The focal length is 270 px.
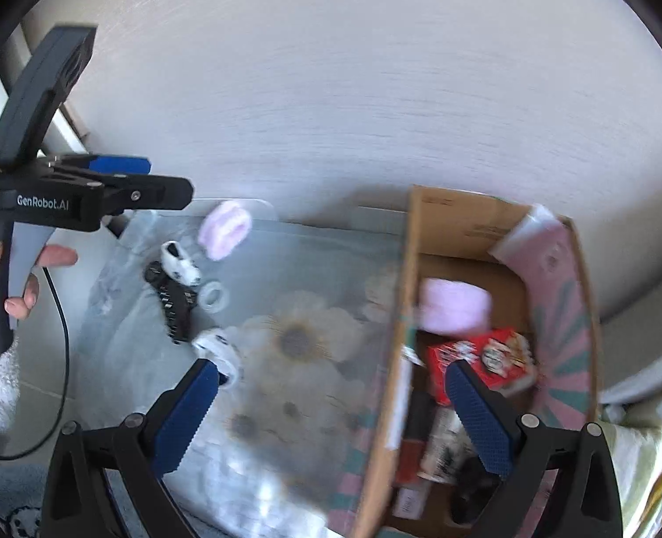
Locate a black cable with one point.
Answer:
(67, 345)

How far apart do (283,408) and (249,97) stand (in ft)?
1.004

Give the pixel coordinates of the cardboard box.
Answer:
(412, 271)

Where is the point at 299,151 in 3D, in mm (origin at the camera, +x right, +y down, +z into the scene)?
(-34, -126, 268)

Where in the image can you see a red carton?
(480, 364)

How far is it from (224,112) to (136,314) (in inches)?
11.85

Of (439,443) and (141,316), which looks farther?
(141,316)

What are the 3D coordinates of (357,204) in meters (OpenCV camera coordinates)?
(0.030, -0.076, 0.309)

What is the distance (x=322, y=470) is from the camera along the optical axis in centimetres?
19.6

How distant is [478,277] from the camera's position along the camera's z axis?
0.887ft

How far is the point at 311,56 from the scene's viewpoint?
17.5cm

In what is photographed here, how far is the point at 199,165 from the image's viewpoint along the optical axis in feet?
0.929

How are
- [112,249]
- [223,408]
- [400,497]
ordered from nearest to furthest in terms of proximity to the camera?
1. [400,497]
2. [223,408]
3. [112,249]

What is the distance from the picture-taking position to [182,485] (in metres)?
0.191

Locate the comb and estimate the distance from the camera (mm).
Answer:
[174,302], 296 mm

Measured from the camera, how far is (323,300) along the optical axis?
291 mm

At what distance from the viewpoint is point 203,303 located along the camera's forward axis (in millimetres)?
313

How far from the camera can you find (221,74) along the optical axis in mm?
193

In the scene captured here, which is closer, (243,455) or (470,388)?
(470,388)

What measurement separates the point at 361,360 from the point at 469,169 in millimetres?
216

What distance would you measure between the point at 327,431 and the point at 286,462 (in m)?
0.051
